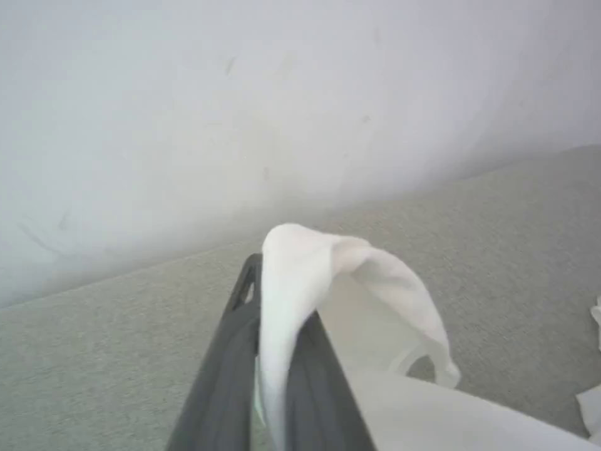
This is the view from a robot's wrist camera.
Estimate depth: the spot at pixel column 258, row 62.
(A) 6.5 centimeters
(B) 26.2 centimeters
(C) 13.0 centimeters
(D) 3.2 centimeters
(B) 26.2 centimeters
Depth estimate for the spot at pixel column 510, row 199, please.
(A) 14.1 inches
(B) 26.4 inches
(A) 14.1 inches
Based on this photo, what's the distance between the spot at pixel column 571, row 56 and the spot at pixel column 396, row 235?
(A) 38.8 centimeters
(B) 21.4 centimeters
(A) 38.8 centimeters
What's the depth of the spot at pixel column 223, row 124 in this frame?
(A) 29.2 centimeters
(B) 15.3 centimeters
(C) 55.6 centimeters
(A) 29.2 centimeters
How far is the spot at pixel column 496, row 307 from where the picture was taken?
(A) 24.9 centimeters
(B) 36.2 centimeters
(A) 24.9 centimeters
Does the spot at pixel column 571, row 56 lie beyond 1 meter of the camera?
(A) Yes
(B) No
(B) No
